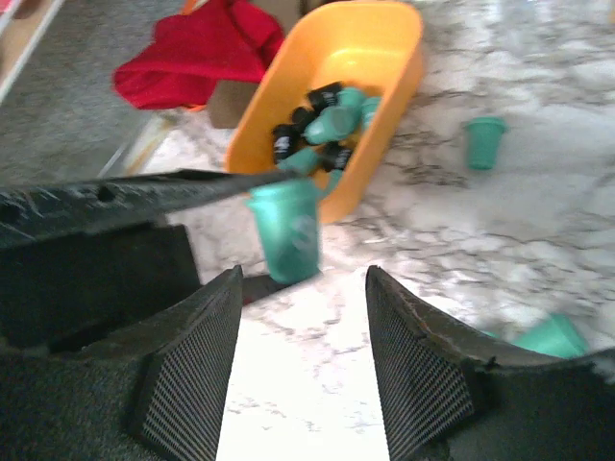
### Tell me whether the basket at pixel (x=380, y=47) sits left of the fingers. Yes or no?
No

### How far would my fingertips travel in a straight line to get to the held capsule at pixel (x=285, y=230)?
3.3 cm

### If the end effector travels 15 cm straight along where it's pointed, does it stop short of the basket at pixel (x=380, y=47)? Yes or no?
Yes

